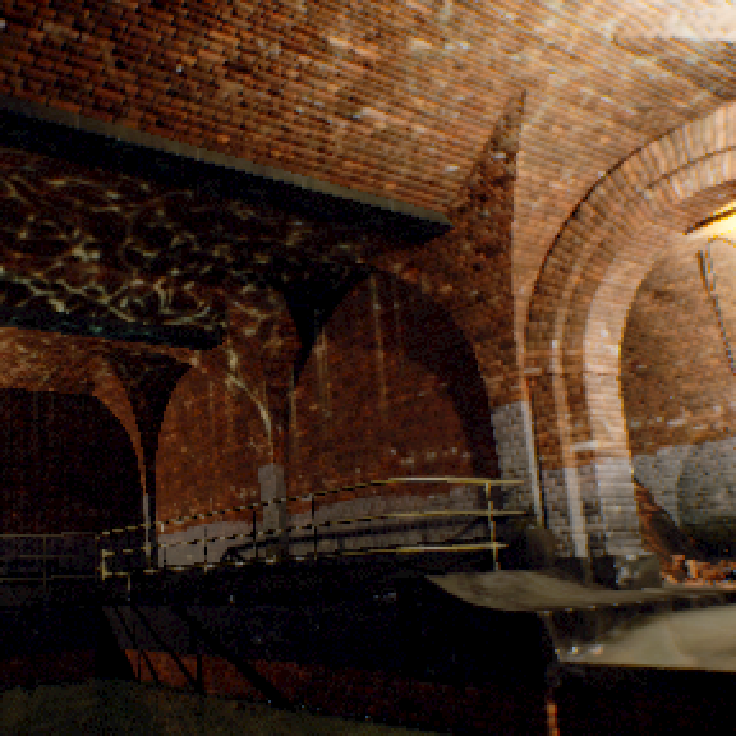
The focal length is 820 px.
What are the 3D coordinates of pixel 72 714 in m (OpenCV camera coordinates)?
(-5.03, 5.92, 12.83)

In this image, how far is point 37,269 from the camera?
10615mm

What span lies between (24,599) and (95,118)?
10422 millimetres

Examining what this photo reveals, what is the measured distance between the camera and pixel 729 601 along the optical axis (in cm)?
953

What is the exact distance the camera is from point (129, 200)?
922 cm

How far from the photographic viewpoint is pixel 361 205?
30.5 feet

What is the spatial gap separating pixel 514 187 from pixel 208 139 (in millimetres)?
3539

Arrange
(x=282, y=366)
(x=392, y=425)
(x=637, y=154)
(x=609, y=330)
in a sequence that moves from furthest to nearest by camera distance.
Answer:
(x=282, y=366)
(x=392, y=425)
(x=609, y=330)
(x=637, y=154)

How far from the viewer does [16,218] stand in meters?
9.39

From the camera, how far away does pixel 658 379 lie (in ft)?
48.9

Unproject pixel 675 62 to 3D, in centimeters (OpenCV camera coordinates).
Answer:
(264, -271, 834)

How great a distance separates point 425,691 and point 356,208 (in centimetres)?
516

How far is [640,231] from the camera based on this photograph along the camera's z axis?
9.89m

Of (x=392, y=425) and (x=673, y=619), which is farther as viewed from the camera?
(x=392, y=425)

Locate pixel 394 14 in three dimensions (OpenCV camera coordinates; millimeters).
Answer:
(127, -2839, 7037)

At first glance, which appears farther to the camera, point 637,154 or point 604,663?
point 637,154

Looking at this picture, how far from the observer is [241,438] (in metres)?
15.0

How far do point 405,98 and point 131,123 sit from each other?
102 inches

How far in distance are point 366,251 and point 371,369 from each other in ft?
7.31

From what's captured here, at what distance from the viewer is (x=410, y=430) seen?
11.9m

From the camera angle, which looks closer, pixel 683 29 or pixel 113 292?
pixel 683 29

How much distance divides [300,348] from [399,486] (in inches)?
129

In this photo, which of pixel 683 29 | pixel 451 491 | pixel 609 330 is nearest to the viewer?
pixel 683 29
